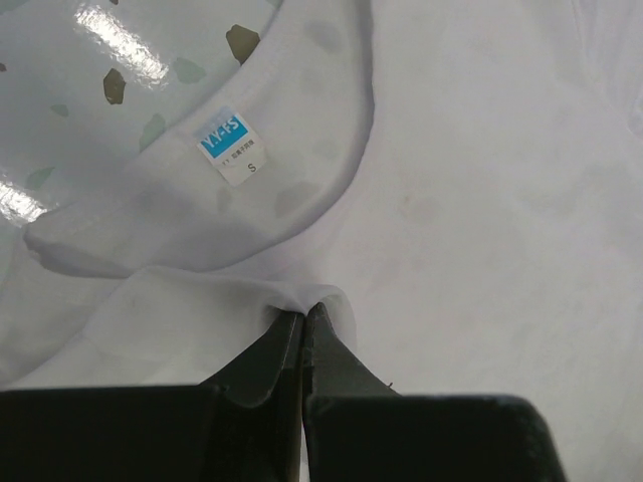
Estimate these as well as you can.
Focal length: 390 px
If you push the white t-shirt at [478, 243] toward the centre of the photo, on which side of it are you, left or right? Right.
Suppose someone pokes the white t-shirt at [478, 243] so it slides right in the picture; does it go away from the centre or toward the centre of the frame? Away from the centre.
